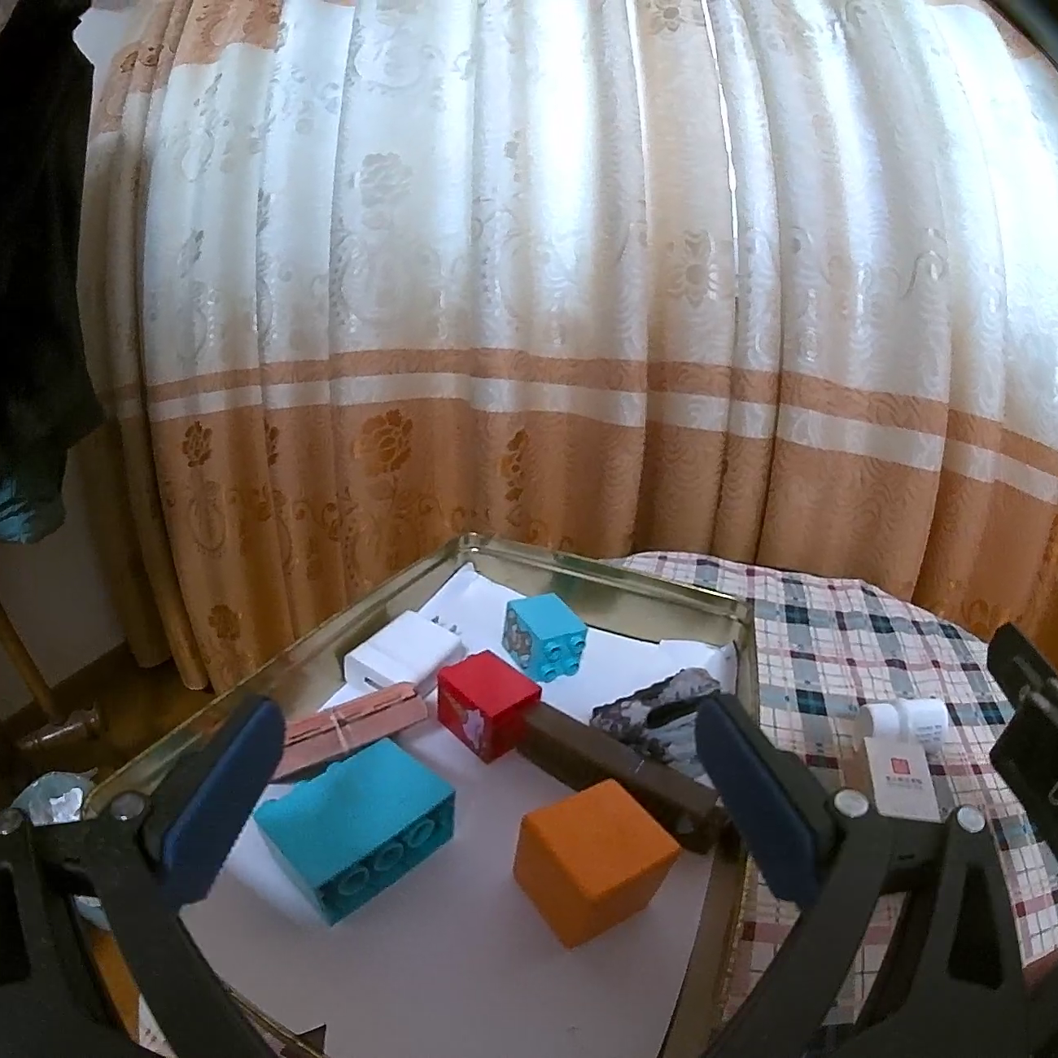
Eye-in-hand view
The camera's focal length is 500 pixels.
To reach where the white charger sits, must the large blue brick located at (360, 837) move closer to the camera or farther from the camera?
Farther.
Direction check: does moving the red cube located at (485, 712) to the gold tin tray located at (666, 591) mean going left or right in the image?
Right.
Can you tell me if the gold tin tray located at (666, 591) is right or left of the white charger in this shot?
Right.
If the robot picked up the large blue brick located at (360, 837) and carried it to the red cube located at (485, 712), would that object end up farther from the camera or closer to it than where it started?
Farther.
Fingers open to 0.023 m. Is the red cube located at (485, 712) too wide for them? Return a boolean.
True
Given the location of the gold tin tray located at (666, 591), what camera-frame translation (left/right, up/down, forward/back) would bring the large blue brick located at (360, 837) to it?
0.152 m to the right / 0.069 m up / 0.157 m forward.
